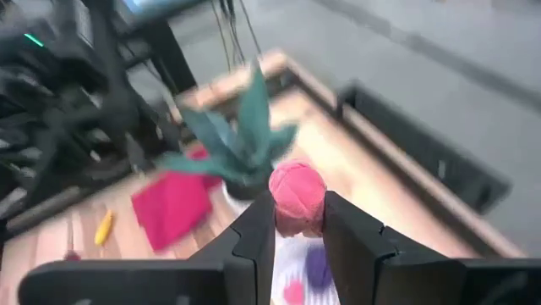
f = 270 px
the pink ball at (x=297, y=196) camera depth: 10.0 cm
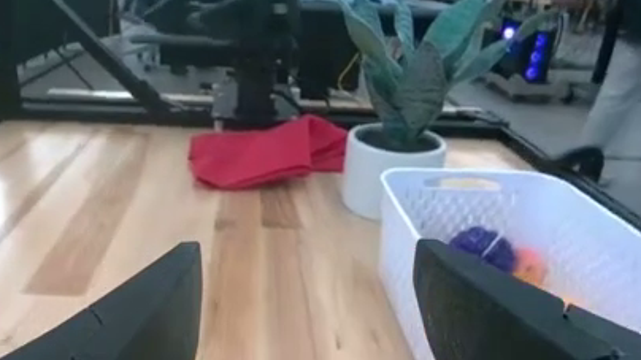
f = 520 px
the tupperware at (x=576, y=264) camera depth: 40.1 cm
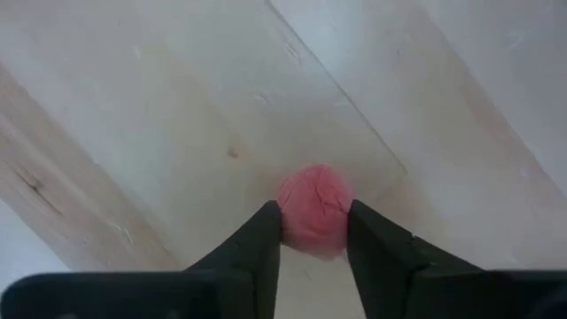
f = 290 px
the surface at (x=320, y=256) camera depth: 10.3 cm
